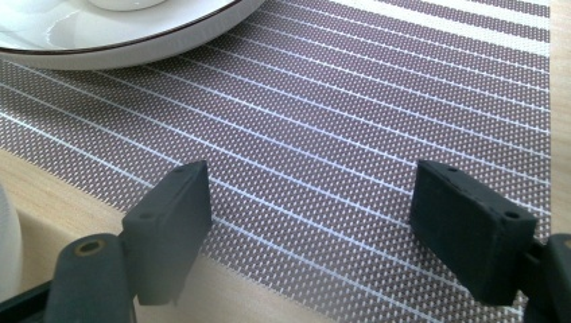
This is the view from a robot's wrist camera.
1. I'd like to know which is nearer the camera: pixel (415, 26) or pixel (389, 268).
pixel (389, 268)
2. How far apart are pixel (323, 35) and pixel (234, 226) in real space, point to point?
about 4.3 inches
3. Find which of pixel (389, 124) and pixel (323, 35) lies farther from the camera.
pixel (323, 35)
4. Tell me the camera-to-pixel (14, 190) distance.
about 4.4 inches
